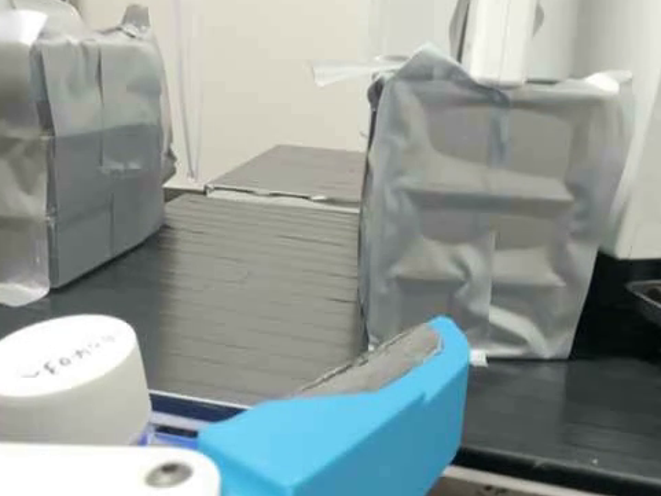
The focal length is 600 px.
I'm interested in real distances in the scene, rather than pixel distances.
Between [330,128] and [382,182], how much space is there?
85.0 centimetres

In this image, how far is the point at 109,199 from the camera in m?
0.320

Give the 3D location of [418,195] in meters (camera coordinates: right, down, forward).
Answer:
(0.034, -0.020, 0.229)

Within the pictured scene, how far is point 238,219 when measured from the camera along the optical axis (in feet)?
1.391

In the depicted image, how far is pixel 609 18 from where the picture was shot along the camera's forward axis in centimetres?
25.4

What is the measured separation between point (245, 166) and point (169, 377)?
0.394 m

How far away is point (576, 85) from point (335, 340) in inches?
5.54

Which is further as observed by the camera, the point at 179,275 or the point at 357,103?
the point at 357,103

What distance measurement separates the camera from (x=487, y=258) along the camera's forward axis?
23.8 centimetres

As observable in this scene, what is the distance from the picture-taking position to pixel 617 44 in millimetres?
249

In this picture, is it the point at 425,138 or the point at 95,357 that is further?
the point at 425,138

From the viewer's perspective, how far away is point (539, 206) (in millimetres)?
231

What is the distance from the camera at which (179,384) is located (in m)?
0.225

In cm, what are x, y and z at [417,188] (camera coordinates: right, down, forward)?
(3.3, -2.3, 22.9)

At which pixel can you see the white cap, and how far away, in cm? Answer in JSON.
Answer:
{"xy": [63, 389], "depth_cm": 14.9}

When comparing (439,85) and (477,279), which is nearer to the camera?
(439,85)

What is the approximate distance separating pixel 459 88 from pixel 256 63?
35.42 inches

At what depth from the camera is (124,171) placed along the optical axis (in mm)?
327
